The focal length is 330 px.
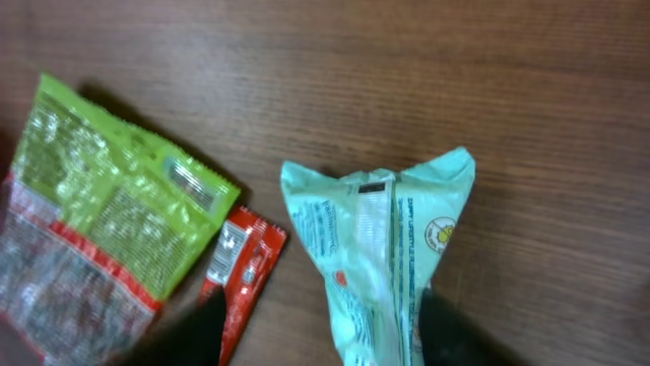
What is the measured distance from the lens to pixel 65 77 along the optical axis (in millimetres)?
211

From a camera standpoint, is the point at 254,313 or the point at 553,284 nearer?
the point at 553,284

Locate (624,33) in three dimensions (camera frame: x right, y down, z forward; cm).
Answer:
(12.0, -5.9, 13.0)

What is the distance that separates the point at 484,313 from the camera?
0.499 feet

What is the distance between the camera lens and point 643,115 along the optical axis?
0.130 metres

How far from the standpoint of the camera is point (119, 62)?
0.652 ft

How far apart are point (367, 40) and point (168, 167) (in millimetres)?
124

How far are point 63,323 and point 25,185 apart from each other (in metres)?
0.085

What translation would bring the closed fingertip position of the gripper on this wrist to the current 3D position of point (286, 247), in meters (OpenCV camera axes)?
(-0.019, 0.000, 0.082)

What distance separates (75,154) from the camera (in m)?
0.192

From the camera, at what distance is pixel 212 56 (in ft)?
0.593

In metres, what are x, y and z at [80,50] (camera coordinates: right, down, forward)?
(-0.153, -0.083, 0.206)

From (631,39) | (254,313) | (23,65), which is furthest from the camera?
(23,65)

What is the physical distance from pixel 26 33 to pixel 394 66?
24.3 cm

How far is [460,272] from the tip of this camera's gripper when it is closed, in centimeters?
8.8

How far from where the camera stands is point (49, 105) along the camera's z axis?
194mm

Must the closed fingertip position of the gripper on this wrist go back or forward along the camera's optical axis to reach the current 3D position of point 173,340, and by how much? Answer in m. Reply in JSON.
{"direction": "back", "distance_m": 0.032}

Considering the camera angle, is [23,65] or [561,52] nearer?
[561,52]

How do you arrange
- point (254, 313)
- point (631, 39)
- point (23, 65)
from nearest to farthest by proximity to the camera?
point (631, 39)
point (254, 313)
point (23, 65)

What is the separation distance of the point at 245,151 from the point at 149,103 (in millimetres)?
69

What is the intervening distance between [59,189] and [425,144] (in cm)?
20.8

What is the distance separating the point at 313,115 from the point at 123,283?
146 mm

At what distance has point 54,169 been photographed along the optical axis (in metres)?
0.192

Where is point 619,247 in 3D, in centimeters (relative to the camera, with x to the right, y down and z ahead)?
(12.4, 2.7, 13.6)

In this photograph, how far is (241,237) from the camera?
0.578 ft

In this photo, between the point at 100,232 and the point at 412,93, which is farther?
the point at 100,232

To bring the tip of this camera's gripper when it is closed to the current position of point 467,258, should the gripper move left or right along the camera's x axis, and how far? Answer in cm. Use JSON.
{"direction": "right", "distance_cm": 6.8}
